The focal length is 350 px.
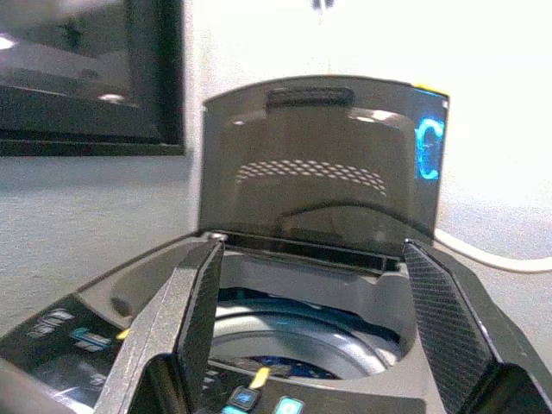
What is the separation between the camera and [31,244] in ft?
1.847

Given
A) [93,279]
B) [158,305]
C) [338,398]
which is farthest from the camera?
[93,279]

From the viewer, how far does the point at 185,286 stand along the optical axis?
8.1cm

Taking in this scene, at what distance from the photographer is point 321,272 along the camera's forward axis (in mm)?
572

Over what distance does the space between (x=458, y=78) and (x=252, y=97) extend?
36.8 cm

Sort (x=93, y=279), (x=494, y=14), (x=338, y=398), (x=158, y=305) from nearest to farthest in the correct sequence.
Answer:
(x=158, y=305), (x=338, y=398), (x=93, y=279), (x=494, y=14)

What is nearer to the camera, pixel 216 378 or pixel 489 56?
pixel 216 378

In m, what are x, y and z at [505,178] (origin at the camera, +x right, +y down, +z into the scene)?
(0.393, -0.040, 0.595)

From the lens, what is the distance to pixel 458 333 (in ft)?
0.251

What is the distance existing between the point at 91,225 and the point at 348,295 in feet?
1.599

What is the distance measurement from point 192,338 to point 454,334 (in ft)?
0.191

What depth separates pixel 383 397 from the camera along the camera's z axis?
10.60 inches

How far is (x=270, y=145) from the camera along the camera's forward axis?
24.24 inches

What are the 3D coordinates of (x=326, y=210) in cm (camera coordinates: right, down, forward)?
(8.4, 1.4, 58.8)

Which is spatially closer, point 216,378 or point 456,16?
point 216,378

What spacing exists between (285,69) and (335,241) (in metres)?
0.400

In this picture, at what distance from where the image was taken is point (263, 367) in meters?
0.307

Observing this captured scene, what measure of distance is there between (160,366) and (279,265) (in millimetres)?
541

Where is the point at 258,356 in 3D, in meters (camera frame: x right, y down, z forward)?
(-0.034, 0.287, 0.647)

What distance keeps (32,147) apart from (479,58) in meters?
0.759

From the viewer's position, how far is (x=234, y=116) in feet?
2.101

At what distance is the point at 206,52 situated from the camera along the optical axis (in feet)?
2.748
